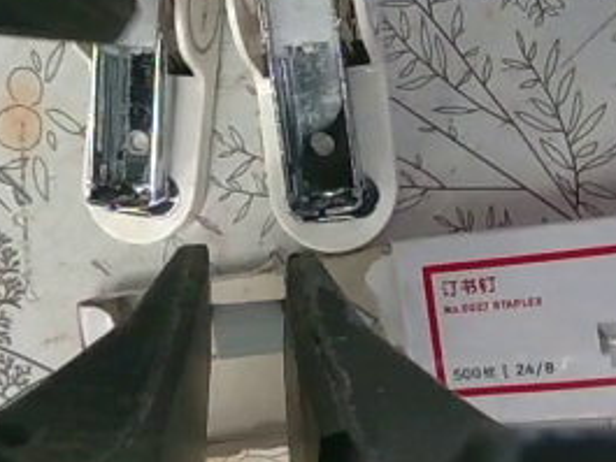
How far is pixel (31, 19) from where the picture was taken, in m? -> 0.140 meters.
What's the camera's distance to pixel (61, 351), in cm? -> 21.7 centimeters.
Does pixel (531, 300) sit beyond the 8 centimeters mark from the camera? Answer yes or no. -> Yes.
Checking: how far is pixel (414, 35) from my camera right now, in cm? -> 19.2 centimeters.
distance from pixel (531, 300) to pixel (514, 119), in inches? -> 1.5 inches.
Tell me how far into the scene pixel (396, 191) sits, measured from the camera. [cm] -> 18.9 centimeters.
